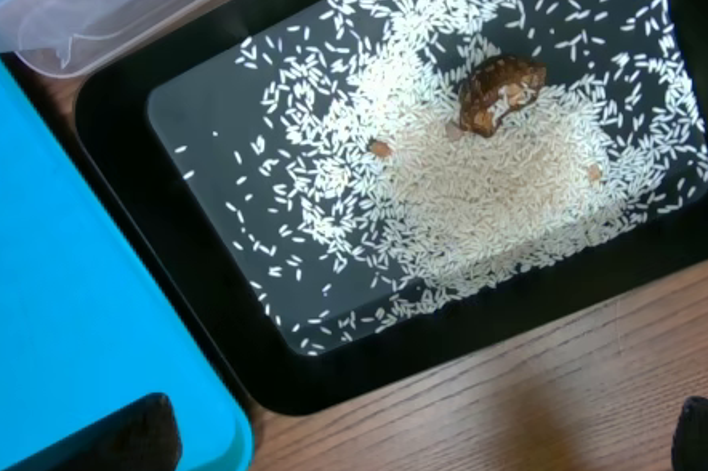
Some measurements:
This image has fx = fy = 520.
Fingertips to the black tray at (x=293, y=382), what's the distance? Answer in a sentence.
The black tray at (x=293, y=382) sits 210 mm from the gripper's fingertips.
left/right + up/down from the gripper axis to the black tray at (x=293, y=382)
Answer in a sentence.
The alignment correction needed for the black tray at (x=293, y=382) in the tool frame is 73 mm left and 123 mm down.
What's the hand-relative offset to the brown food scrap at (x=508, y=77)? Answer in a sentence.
Using the gripper's own axes, the move from the fingertips to the brown food scrap at (x=508, y=77) is 36 mm right, 39 mm up and 160 mm forward.
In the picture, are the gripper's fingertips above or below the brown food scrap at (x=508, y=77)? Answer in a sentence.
In the picture, the gripper's fingertips are below the brown food scrap at (x=508, y=77).
